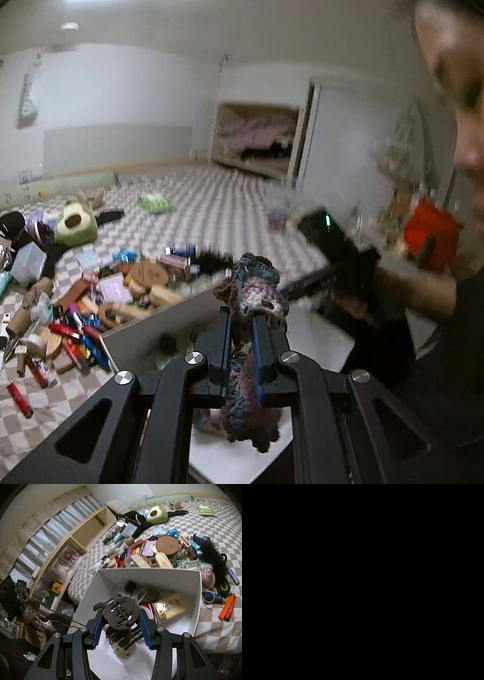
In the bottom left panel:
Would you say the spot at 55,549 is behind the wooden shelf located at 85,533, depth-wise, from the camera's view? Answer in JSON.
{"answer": false}
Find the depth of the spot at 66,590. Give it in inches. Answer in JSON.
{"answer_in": 30}
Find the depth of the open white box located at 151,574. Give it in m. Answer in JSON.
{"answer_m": 0.20}
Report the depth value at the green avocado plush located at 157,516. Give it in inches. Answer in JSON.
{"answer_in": 18}
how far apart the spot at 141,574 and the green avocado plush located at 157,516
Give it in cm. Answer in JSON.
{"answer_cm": 54}
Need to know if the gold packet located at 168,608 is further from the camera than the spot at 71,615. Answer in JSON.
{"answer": false}
